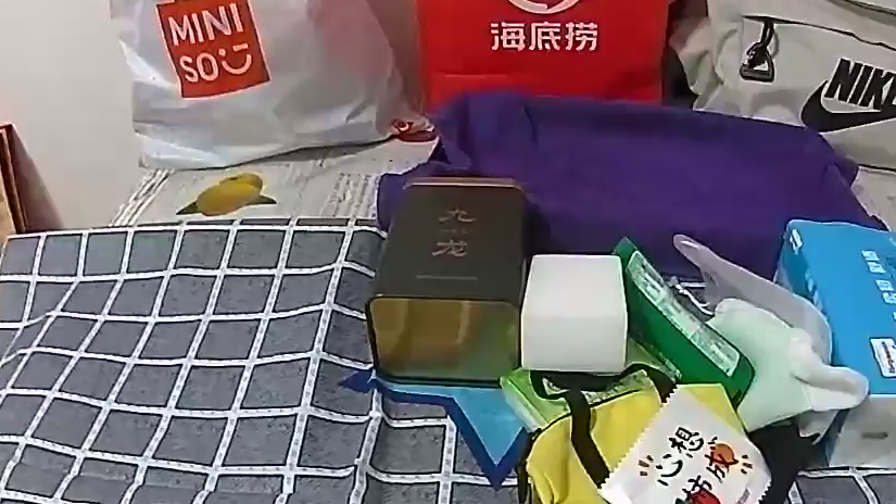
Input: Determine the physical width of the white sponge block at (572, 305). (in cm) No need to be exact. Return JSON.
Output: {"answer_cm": 5}
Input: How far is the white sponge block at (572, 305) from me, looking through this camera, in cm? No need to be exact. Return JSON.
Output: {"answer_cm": 32}
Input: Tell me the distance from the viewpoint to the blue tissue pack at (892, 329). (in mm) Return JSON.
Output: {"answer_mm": 305}
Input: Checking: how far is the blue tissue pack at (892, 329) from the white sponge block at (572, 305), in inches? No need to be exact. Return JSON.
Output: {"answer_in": 7}
